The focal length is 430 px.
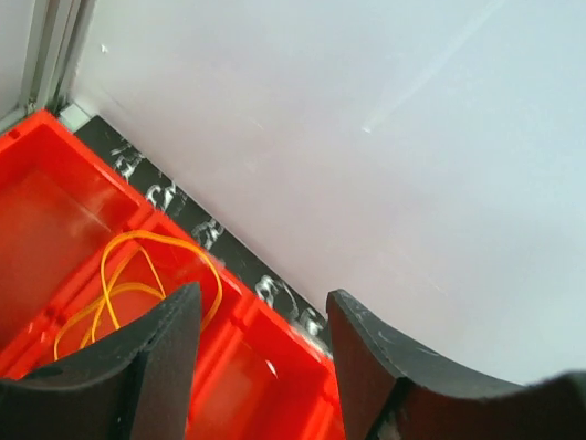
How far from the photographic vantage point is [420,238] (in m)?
0.386

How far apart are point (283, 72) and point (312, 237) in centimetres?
17.8

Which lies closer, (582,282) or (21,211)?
(582,282)

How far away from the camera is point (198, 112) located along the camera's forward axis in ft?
1.296

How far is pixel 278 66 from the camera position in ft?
1.077

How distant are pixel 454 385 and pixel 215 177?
1.319ft

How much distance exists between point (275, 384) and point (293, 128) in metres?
0.279

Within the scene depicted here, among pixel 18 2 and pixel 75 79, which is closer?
pixel 18 2

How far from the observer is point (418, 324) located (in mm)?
477

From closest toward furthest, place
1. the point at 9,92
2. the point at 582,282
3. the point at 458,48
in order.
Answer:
the point at 458,48 → the point at 582,282 → the point at 9,92

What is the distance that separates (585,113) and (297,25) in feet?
0.609

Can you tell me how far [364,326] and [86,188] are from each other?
1.160 ft

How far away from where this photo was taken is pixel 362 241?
1.382 feet

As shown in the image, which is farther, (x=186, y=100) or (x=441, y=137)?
(x=186, y=100)

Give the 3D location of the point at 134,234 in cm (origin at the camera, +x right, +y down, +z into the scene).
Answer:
(-13.2, 1.2, 35.3)

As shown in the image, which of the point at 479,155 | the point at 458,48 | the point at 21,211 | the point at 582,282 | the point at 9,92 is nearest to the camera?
the point at 458,48

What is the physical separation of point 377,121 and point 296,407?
28.3 cm

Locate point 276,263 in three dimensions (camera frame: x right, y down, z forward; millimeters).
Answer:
(-20, 52, 513)

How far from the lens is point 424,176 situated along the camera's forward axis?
0.339 meters

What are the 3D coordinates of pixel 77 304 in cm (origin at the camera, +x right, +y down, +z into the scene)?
(-16.0, 6.3, 30.9)

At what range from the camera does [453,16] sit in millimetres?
256

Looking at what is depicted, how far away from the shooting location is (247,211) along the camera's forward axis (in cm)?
46.7

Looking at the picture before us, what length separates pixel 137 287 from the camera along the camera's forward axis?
1.360 ft
